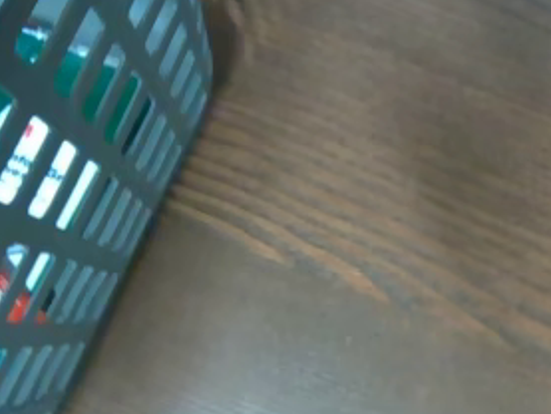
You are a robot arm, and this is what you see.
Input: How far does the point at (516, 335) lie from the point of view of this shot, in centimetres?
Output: 35.0 centimetres.
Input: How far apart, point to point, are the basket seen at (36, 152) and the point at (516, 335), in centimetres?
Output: 26.6 centimetres.
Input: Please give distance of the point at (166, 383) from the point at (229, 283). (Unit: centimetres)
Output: 6.5 centimetres.
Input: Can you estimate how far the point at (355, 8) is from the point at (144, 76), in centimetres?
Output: 19.6 centimetres.
